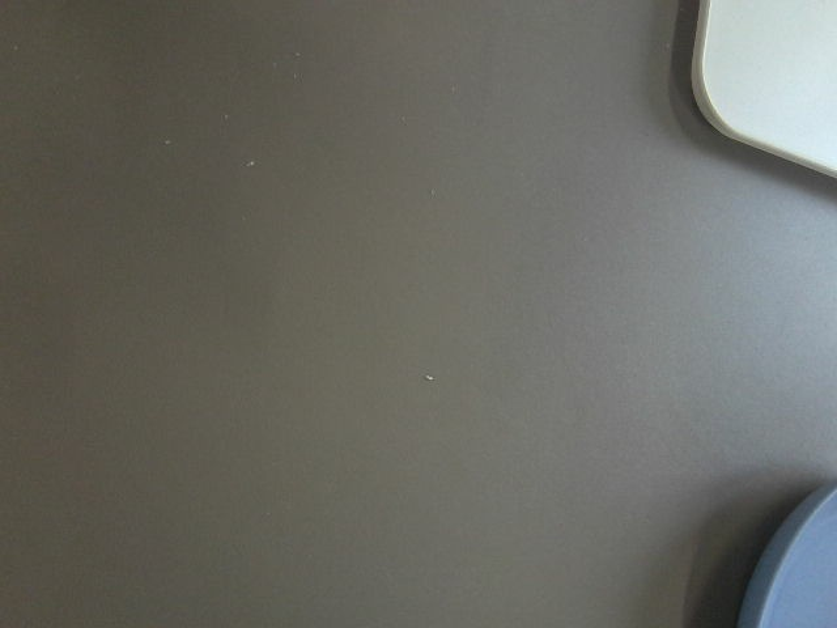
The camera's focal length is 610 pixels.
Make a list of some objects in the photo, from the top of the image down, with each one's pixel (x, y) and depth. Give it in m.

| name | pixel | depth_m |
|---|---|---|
| white plastic tray | [765, 71] | 0.349 |
| blue round bowl | [793, 584] | 0.346 |

